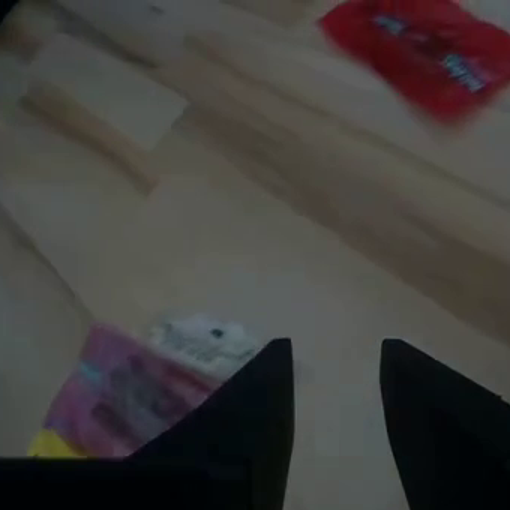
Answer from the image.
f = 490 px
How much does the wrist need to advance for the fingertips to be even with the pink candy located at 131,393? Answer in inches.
4.2 in.

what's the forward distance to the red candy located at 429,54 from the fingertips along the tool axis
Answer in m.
0.170 m.

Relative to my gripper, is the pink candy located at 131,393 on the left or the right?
Left.

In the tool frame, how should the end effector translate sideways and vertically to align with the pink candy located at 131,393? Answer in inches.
Left by 3.6 in, then down by 3.3 in.

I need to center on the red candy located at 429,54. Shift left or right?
Right.

